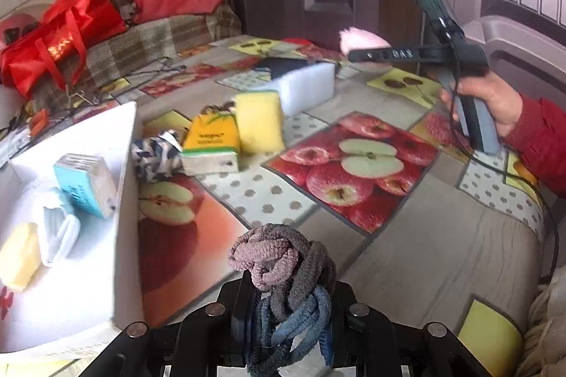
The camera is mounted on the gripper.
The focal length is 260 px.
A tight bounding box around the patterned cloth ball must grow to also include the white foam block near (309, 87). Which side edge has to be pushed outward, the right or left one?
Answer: right
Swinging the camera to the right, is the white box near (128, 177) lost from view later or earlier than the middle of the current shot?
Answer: earlier
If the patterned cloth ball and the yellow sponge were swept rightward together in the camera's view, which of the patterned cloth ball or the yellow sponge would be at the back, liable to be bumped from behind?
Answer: the patterned cloth ball
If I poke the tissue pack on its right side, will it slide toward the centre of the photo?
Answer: no
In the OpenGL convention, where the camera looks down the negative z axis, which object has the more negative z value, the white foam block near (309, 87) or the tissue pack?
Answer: the white foam block
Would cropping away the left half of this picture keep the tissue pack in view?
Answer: no
